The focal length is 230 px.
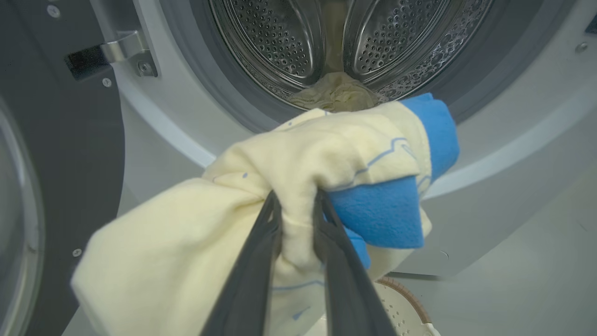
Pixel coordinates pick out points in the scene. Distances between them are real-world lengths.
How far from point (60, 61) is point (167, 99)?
9.5 cm

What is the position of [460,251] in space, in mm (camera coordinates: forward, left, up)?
(392, -276, -150)

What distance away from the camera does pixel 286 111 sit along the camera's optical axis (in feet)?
0.92

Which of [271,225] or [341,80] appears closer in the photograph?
[271,225]

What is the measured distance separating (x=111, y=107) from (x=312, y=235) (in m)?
0.21

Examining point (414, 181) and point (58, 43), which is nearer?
point (414, 181)

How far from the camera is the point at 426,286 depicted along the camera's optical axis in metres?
0.46

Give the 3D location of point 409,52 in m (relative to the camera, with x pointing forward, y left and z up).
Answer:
(0.507, -0.244, 0.252)

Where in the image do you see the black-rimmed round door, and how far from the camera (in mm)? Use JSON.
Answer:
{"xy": [65, 154], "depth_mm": 160}

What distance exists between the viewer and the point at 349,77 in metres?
0.53

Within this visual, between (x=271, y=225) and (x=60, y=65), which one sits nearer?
(x=271, y=225)

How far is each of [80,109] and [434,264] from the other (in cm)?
54.6

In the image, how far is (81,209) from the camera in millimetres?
182

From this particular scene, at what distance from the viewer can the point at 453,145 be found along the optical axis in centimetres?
10.9

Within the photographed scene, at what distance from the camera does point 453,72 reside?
245mm

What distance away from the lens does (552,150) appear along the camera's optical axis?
0.23m

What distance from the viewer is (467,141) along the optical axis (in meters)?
0.26

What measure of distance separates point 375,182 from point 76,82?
0.21 m
